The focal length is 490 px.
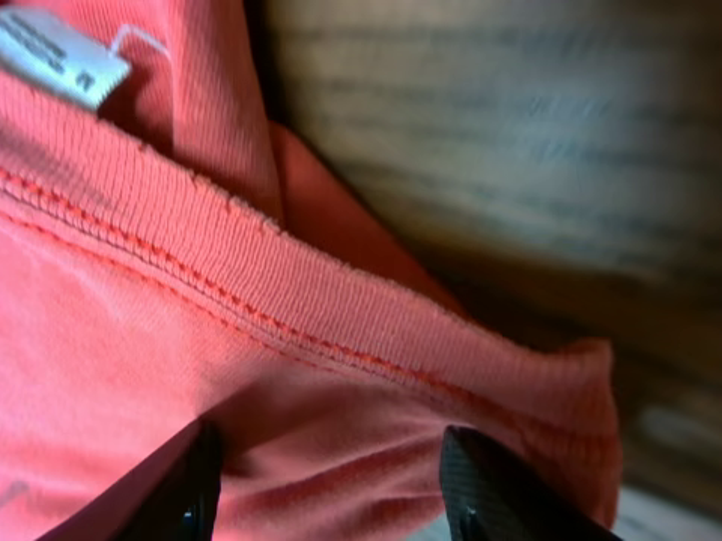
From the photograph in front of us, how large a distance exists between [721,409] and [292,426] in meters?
0.071

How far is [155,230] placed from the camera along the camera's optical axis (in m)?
0.081

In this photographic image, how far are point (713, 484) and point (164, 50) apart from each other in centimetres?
11.7

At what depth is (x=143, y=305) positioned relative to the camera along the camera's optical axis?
0.089 m

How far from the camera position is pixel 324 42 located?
0.088 metres

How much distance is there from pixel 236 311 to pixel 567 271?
55 mm

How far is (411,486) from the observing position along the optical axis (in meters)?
0.099

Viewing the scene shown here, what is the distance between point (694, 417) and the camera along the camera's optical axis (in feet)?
0.264

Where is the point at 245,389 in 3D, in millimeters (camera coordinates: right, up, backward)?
(-22, -22, -90)

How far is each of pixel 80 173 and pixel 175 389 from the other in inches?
1.78

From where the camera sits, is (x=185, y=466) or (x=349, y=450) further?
(x=349, y=450)

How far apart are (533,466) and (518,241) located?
0.124ft

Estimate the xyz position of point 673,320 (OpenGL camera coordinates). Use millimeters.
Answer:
(48, -8, -77)

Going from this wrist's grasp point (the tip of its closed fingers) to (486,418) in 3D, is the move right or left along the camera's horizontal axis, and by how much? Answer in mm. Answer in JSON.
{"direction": "right", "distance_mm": 27}

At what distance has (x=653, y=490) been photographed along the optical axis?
0.088 metres

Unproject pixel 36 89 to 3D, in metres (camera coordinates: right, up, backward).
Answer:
(-0.055, 0.031, -0.079)

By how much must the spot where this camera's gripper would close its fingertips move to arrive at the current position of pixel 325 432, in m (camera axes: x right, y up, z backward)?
(0.000, 0.004, 0.002)

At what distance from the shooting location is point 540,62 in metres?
0.074

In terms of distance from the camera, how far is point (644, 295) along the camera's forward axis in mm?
78

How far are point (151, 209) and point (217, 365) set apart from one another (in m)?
0.031

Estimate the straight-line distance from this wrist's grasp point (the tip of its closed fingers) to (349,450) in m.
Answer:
0.004

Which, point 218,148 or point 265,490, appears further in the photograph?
point 265,490

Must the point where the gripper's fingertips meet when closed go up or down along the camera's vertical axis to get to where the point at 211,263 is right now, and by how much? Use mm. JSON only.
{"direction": "up", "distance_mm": 36}

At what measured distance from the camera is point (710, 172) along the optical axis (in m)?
0.069
